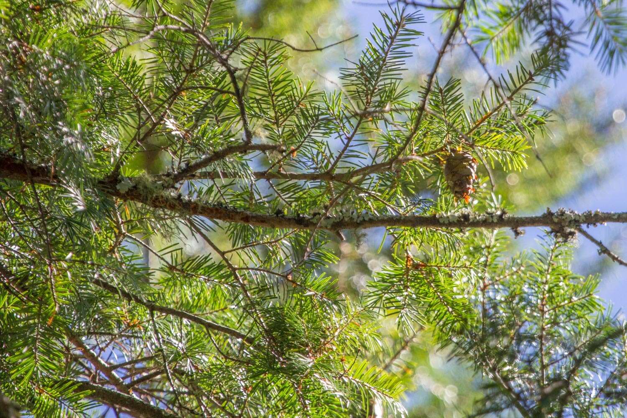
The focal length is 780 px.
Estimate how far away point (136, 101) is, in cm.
89.3
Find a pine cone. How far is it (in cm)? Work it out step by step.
Location: (461, 174)
Endpoints: (458, 151), (466, 202)
Apparent size = sqrt((466 - 458)^2 + (202 - 151)^2) = 52 px
True size ≈ 6.0 cm
Distance = focal length * true size / apparent size = 780 * 6.0 / 52 = 90.0 cm
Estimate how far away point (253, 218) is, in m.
0.869
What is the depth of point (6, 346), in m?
0.860
